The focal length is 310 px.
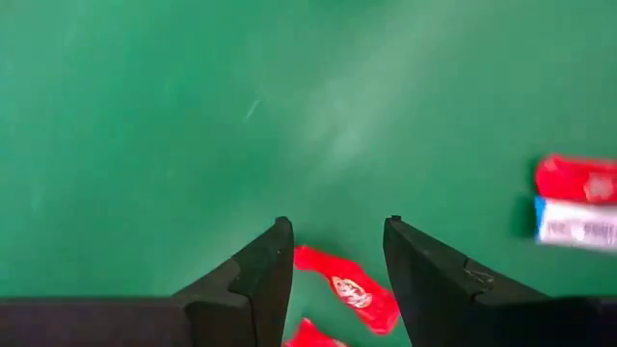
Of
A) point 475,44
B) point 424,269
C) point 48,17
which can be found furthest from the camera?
point 475,44

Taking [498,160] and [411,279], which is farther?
[498,160]

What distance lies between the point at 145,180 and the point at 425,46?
21.2cm

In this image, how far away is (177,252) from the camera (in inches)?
8.30

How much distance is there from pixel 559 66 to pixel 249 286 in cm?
28.6

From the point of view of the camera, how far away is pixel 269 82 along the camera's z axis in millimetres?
207

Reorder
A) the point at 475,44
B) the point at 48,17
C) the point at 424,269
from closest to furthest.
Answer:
the point at 424,269 → the point at 48,17 → the point at 475,44

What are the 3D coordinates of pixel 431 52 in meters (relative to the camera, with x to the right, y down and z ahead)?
(0.085, -0.088, 0.220)

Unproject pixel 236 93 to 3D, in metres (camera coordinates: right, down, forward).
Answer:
(-0.049, -0.055, 0.205)

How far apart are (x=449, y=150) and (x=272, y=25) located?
153mm

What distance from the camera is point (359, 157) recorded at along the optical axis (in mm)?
221

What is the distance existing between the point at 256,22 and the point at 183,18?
1.80 inches

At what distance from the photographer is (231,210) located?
0.698 feet

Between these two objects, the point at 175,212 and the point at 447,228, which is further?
the point at 447,228

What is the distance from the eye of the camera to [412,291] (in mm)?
82

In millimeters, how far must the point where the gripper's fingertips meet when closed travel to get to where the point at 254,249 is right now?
38

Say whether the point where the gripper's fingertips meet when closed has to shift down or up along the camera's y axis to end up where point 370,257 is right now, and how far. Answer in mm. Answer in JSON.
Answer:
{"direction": "down", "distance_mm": 41}

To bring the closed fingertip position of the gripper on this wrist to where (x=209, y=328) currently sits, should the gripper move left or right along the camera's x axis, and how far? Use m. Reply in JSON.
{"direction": "left", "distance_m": 0.023}

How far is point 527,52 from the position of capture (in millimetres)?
230

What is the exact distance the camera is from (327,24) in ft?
0.682

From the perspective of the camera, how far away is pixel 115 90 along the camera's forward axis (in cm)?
19.4

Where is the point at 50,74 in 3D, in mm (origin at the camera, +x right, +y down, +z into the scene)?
(-159, -62, 188)

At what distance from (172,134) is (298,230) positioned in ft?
0.348

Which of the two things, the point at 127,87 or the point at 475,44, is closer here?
the point at 127,87

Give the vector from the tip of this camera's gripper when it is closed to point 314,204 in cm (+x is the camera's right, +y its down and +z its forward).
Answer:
(-0.8, 0.1, 11.1)

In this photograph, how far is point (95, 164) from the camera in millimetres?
198

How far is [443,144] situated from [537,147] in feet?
0.258
